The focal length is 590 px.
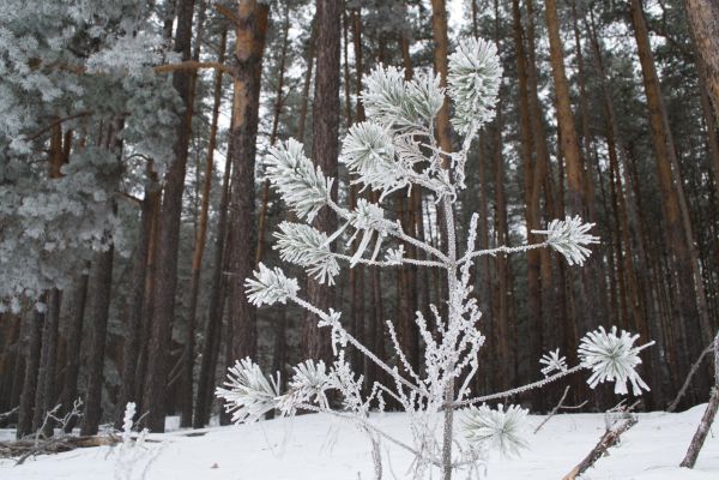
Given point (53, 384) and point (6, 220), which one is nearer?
point (6, 220)

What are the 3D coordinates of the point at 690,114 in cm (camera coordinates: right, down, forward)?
(1072, -405, 1912)

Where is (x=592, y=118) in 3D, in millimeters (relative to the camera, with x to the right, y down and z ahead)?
(7454, -3890, 18906)

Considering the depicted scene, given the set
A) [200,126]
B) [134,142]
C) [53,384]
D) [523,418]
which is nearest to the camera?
[523,418]

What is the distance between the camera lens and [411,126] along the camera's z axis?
2.11 metres

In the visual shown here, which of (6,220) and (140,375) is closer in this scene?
(6,220)

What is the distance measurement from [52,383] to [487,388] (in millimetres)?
16729

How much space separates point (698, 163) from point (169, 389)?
21.8 meters

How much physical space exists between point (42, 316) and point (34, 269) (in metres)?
5.79

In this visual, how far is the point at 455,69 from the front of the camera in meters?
1.93

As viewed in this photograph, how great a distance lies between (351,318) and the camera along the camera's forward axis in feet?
57.3

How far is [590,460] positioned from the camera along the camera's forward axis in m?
2.56

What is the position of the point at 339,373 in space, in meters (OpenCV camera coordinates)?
(-0.07, 0.45, 2.01)

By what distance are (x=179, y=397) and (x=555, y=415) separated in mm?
22934

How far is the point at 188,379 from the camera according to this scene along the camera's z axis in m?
16.0

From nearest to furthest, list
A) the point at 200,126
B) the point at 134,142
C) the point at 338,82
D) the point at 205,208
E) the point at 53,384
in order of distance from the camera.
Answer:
the point at 338,82, the point at 134,142, the point at 53,384, the point at 205,208, the point at 200,126

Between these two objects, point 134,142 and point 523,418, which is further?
point 134,142

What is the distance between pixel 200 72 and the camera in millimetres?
17953

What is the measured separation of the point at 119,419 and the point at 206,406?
18.7 feet

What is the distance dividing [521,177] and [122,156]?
50.9 ft

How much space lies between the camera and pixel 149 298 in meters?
15.1

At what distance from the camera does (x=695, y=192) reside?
1931 centimetres

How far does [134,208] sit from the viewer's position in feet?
37.0
